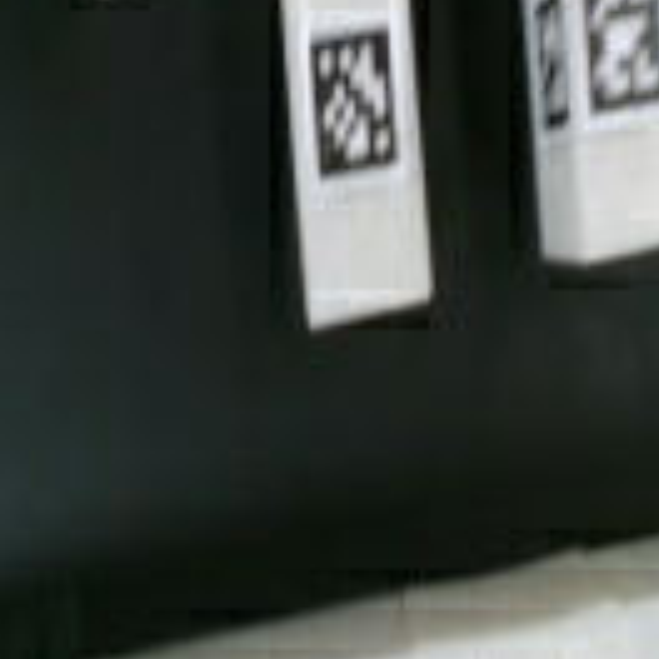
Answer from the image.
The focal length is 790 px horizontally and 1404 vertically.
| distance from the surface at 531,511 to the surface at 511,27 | 76 mm. |
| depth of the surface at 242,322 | 219 mm. |
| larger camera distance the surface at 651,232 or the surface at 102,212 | The surface at 102,212. |
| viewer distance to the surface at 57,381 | 220 mm. |
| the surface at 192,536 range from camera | 221 mm. |
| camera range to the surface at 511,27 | 216 mm. |
